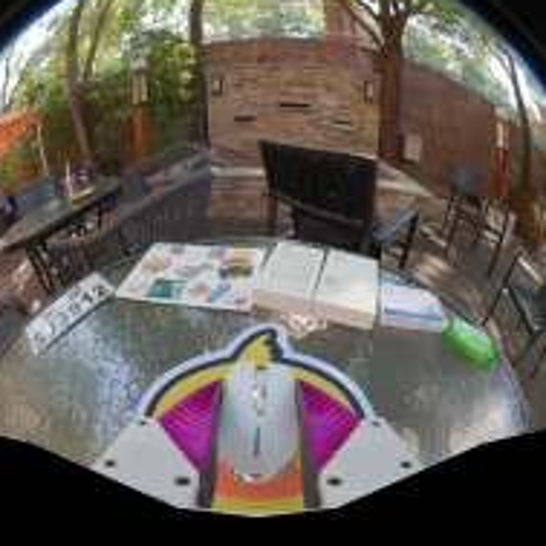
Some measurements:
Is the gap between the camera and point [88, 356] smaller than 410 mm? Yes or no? Yes.
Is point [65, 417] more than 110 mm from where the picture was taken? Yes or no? Yes.
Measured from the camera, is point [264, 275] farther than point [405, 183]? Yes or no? No.
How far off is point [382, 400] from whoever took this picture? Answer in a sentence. It's about 208 mm away.
